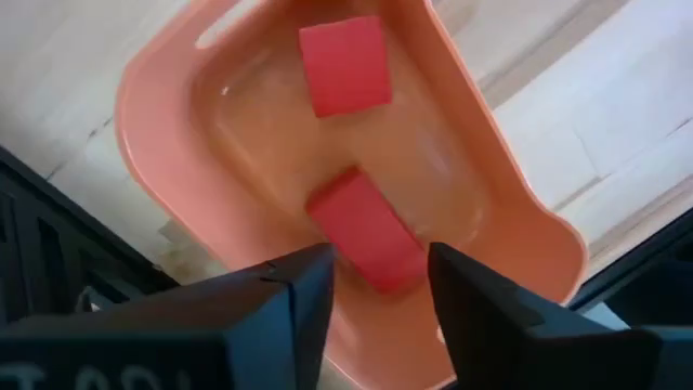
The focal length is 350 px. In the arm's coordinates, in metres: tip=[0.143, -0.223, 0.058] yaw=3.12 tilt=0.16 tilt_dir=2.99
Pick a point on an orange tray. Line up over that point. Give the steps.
Orange tray: at (232, 152)
Spot straight below the gripper: (352, 194)
Error right in the image ≈ -0.053 m
Error up in the image ≈ 0.021 m
Image right, in the arm's axes = (cos(yaw), sin(yaw)) = (cos(3.12), sin(3.12)) = (-1.000, 0.022)
Image up, in the arm's axes = (-sin(yaw), cos(yaw)) = (-0.022, -1.000)
Move = error right × image right + error up × image up = -0.053 × (-1.000, 0.022) + 0.021 × (-0.022, -1.000) = (0.053, -0.022) m
New position = tip + move = (0.143, -0.223) + (0.053, -0.022) = (0.196, -0.245) m
Distance to move = √(0.053² + (-0.022)²) = 0.057 m
Lined up before the move (within 0.02 m)? 0.057 ≥ 0.02, so no
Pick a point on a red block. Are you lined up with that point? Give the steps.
Red block: at (342, 44)
Spot straight below the gripper: (352, 194)
Error right in the image ≈ -0.006 m
Error up in the image ≈ 0.064 m
Image right, in the arm's axes = (cos(yaw), sin(yaw)) = (cos(3.12), sin(3.12)) = (-1.000, 0.022)
Image up, in the arm's axes = (-sin(yaw), cos(yaw)) = (-0.022, -1.000)
Move = error right × image right + error up × image up = -0.006 × (-1.000, 0.022) + 0.064 × (-0.022, -1.000) = (0.005, -0.064) m
New position = tip + move = (0.143, -0.223) + (0.005, -0.064) = (0.148, -0.287) m
Distance to move = √(0.005² + (-0.064)²) = 0.064 m
Lined up (within 0.02 m)? 0.064 ≥ 0.02, so no
